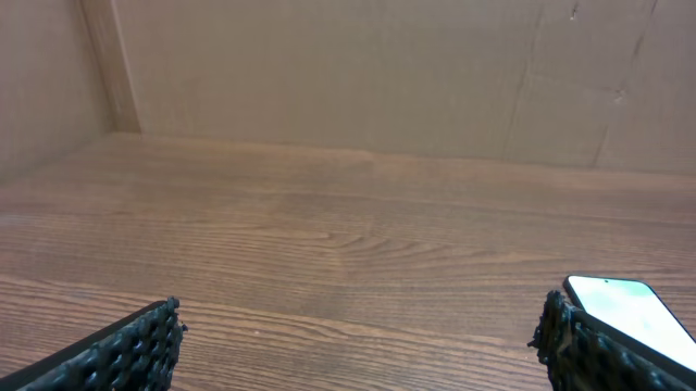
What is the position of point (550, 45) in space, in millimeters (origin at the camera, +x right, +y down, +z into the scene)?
(294, -221, 511)

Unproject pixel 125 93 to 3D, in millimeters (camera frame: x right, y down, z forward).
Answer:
(-410, -188, 642)

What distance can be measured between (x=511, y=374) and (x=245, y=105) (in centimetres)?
55.4

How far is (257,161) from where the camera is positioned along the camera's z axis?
57.6 cm

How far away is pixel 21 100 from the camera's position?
52.2 centimetres

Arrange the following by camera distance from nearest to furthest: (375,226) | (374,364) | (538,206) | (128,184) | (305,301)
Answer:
1. (374,364)
2. (305,301)
3. (375,226)
4. (538,206)
5. (128,184)

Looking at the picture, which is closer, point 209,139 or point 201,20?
point 201,20

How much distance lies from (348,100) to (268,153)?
163 mm

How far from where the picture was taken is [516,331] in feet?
0.965

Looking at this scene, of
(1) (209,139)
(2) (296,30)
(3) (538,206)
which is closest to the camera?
(3) (538,206)

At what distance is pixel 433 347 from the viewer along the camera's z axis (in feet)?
0.920

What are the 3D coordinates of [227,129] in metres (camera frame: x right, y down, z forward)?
(-0.222, -0.122, 0.647)

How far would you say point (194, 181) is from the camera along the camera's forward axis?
1.680 feet

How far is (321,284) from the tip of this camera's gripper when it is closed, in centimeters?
25.0

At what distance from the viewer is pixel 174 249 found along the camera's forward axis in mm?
379

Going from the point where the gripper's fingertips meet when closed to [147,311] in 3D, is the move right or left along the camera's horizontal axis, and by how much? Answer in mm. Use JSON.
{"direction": "left", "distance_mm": 43}

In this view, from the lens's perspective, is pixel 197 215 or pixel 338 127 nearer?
pixel 197 215

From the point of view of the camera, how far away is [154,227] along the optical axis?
1.351ft

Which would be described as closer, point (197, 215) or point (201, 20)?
point (197, 215)

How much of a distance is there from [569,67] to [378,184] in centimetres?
33.4

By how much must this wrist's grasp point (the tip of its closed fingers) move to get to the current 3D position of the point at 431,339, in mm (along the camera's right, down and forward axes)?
(68, 83, 191)

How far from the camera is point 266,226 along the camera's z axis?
1.378 feet

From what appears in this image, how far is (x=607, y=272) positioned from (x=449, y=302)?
0.589ft

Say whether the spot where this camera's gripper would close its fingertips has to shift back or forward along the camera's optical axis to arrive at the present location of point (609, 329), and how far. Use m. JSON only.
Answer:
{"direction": "back", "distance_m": 0.018}

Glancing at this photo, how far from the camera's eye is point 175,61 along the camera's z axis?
1.973 ft

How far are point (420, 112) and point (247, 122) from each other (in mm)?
304

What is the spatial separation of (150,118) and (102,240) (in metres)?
0.346
